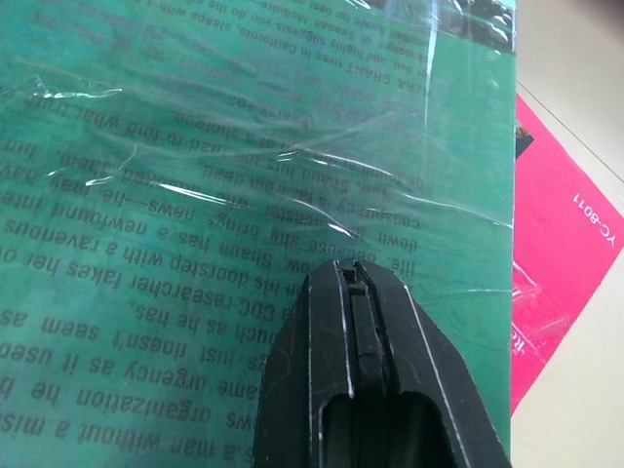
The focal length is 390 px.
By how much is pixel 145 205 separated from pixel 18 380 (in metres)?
0.046

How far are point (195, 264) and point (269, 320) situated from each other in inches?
0.89

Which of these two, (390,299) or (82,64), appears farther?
(82,64)

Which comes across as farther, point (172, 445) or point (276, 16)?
point (276, 16)

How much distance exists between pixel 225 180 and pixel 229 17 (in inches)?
2.24

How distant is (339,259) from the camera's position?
0.342 feet

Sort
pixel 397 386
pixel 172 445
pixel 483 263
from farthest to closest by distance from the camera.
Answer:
pixel 483 263 → pixel 172 445 → pixel 397 386

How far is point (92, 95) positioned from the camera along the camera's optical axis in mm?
104

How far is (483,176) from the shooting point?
12.2 centimetres

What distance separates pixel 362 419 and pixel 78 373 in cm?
6.2

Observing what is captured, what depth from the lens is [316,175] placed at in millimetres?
110

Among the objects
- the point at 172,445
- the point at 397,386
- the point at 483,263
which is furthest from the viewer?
the point at 483,263

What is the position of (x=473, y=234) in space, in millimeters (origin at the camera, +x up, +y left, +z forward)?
(0, -50, 115)

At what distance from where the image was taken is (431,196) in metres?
0.116

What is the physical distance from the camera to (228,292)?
9.4 centimetres

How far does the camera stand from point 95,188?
3.77 inches

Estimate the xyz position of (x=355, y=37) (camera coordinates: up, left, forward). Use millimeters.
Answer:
(65, -16, 126)

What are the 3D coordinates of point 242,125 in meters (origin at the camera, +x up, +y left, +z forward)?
(0.031, 0.018, 0.109)

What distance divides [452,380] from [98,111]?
0.106m

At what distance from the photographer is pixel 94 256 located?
9.0cm

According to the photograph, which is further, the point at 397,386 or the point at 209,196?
the point at 209,196

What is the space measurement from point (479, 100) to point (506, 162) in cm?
2.4

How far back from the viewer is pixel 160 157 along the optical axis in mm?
102
